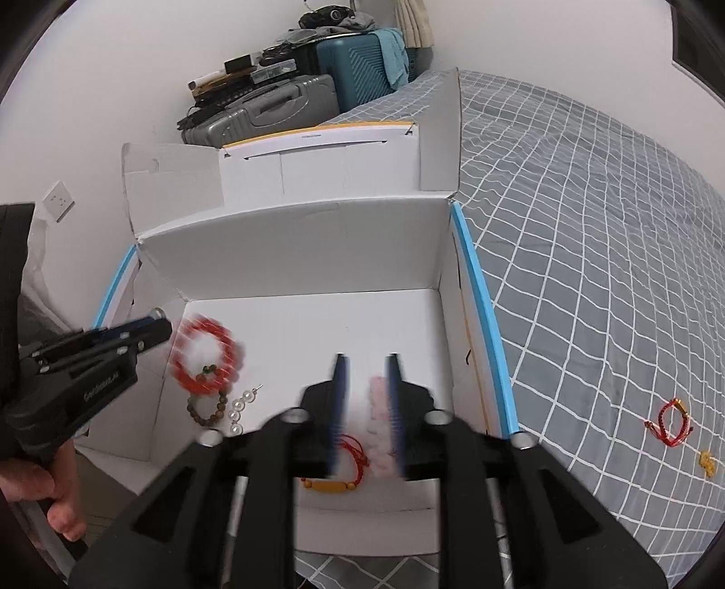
The camera's distance to the point at <569, 465> comes out to 17.2 cm.
The z-distance from the camera to the point at <275, 374> is 26.0 cm.
Seen from the camera, the point at <253, 80> lies at a depth of 57.9 cm.
Looking at the point at <398, 520> and the point at <249, 356>, the camera sits closer to the point at <398, 520>.
The distance of the point at <253, 80> from the point at <249, 356> is about 78.4 cm.
The image puts the point at <201, 362> at a depth of 27.0 cm.
